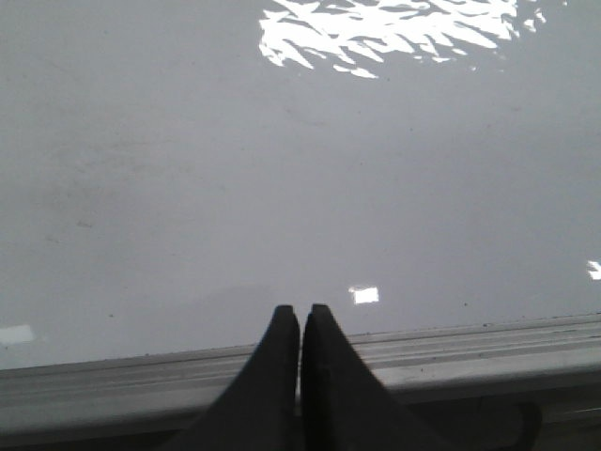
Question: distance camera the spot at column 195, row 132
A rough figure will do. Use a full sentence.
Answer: The range from the camera to the spot at column 195, row 132 is 19 cm.

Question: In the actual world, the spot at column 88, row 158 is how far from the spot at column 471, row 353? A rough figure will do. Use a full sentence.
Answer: The actual distance between the spot at column 88, row 158 and the spot at column 471, row 353 is close to 16 cm.

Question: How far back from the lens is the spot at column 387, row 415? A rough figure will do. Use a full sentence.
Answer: From the viewpoint of this photo, the spot at column 387, row 415 is 7 cm away.

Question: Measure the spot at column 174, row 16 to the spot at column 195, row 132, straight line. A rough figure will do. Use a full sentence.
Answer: Measured in 3D, the distance from the spot at column 174, row 16 to the spot at column 195, row 132 is 5 cm.

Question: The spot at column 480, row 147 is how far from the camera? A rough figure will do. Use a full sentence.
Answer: Measured from the camera, the spot at column 480, row 147 is 20 cm away.

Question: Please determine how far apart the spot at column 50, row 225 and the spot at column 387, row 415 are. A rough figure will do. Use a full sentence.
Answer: Going straight from the spot at column 50, row 225 to the spot at column 387, row 415 covers 15 cm.

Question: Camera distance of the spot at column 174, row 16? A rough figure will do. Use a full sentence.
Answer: The spot at column 174, row 16 is at a depth of 19 cm.

